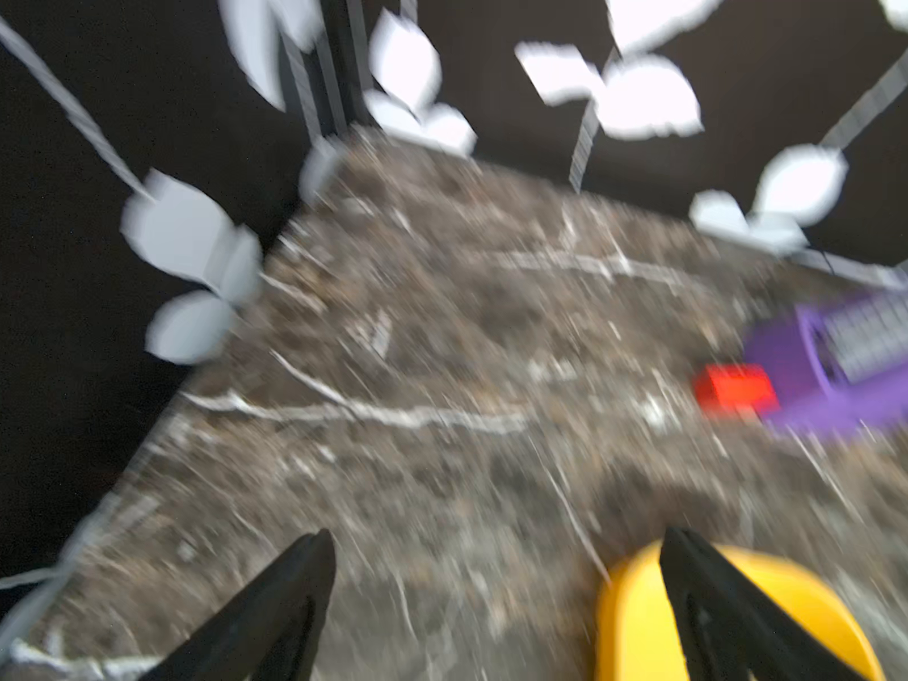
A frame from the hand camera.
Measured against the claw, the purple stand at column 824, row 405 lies right.
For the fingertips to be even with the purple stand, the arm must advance 195 millimetres.
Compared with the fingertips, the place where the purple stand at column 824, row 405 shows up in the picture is higher.
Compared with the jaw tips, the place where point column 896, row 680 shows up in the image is lower.
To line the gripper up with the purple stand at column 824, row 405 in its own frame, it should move 277 millimetres to the right and 107 millimetres down.
